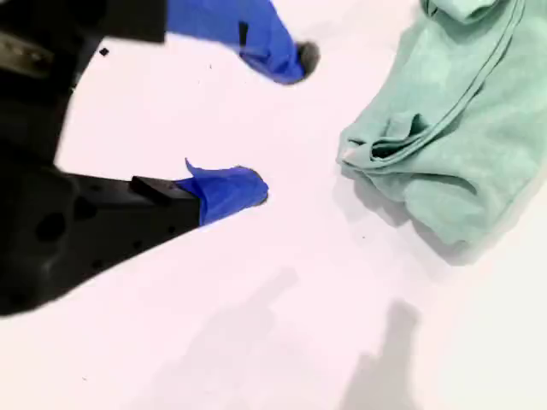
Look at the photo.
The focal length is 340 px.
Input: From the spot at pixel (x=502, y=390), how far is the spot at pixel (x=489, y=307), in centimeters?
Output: The distance is about 3.3 cm.
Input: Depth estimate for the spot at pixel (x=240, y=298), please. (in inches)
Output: 8.8 in.
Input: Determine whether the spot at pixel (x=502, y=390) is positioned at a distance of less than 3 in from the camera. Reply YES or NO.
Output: NO
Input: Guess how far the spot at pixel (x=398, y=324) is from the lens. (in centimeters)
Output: Roughly 16.7 cm.
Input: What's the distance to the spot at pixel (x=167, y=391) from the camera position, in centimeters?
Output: Roughly 22.7 cm.
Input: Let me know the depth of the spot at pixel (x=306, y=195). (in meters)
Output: 0.219 m or so.
